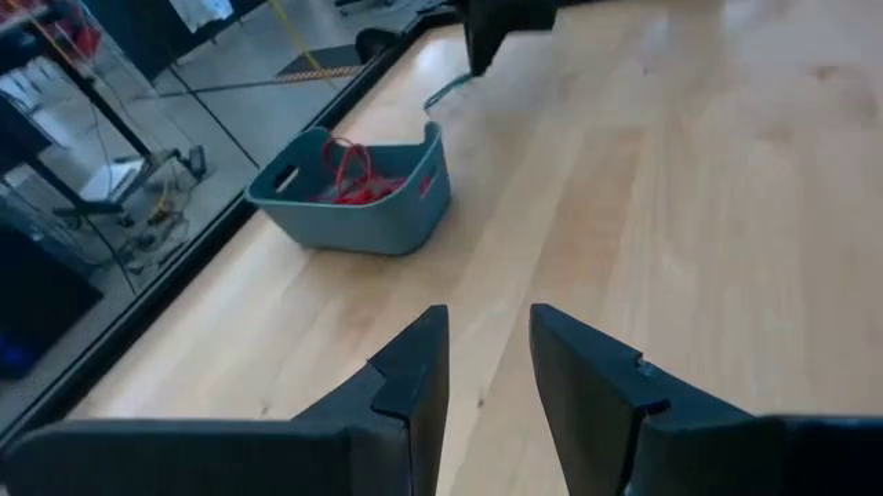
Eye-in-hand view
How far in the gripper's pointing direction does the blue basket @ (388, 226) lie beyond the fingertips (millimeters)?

Close to 199 mm.

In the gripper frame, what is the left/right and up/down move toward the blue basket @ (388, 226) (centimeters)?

Aligning the claw with the blue basket @ (388, 226) in the tool frame takes 5.0 cm to the left and 3.3 cm down.

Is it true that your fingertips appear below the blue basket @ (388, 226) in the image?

Yes.

